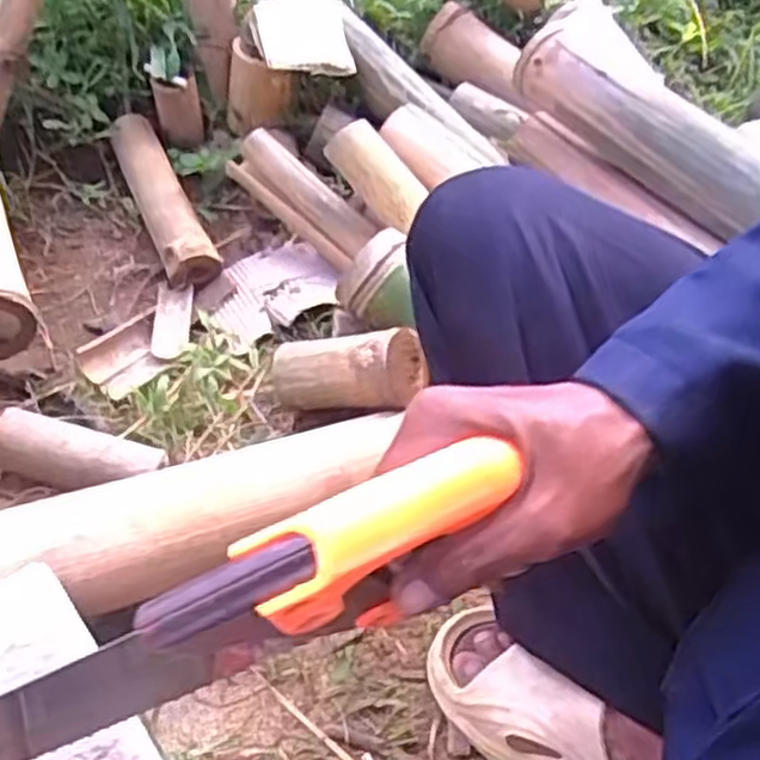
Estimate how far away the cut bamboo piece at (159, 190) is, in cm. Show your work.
Edges: (115, 120), (203, 286)
Physical size ≈ 20.3 cm
Apparent size = sqrt((203 - 115)^2 + (286 - 120)^2) = 188 px
Focal length ≈ 860 px
Depth = focal length * physical size / apparent size = 860 * 20.3 / 188 = 92.9 cm
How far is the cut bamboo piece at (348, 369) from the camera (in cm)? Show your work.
Edges: (270, 386), (426, 365)
Physical size ≈ 13.9 cm
Apparent size = sqrt((426 - 270)^2 + (386 - 365)^2) = 157 px
Depth = focal length * physical size / apparent size = 860 * 13.9 / 157 = 76.1 cm
